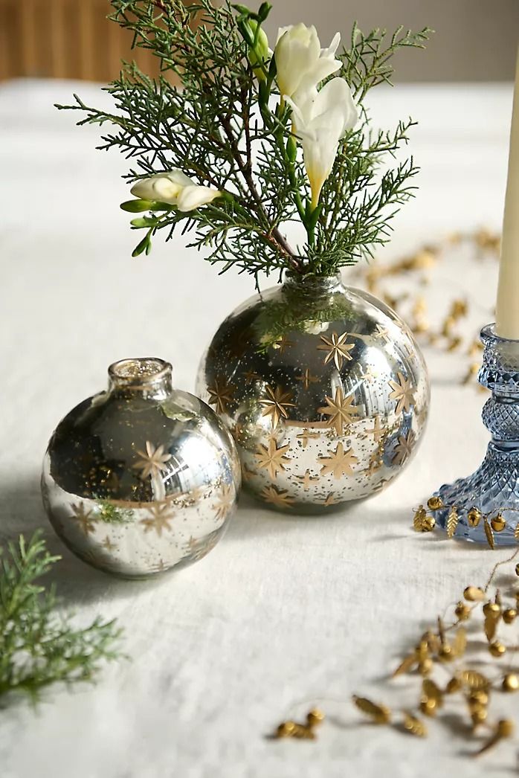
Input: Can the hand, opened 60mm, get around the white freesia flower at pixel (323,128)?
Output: yes
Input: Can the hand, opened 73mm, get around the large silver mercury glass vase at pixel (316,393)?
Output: no
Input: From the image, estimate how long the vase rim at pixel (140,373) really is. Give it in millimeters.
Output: 27mm
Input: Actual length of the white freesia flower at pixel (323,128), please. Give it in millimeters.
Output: 55mm
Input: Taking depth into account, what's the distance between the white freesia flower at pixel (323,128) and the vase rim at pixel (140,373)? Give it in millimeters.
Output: 132mm
